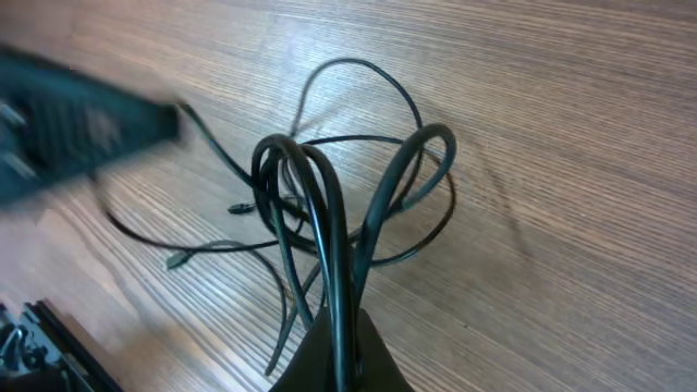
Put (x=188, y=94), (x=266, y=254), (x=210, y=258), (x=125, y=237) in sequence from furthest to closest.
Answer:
(x=125, y=237), (x=188, y=94), (x=210, y=258), (x=266, y=254)

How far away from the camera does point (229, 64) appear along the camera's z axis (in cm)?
37.4

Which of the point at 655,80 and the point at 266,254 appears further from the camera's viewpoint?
the point at 266,254

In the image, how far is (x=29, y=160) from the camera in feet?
0.456

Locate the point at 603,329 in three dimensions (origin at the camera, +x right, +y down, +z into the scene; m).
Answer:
(0.162, 0.084, 0.219)

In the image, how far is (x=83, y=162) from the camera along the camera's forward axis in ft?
0.490

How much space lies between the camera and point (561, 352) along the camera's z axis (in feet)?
0.747

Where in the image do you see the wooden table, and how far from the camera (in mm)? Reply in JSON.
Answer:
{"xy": [566, 130], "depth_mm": 237}

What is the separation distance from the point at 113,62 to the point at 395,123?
40.6 cm

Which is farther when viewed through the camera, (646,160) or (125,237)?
(125,237)

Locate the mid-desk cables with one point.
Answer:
(326,207)

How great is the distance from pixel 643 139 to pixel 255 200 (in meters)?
0.300

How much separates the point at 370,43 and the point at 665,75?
0.205 metres

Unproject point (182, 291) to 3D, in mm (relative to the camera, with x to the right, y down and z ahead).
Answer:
(-174, 103, 377)

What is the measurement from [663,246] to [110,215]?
1.770 ft

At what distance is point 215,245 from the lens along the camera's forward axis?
1.187ft

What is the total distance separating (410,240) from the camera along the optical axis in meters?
0.276

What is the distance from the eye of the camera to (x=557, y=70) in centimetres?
24.2

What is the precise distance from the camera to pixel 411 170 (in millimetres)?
279
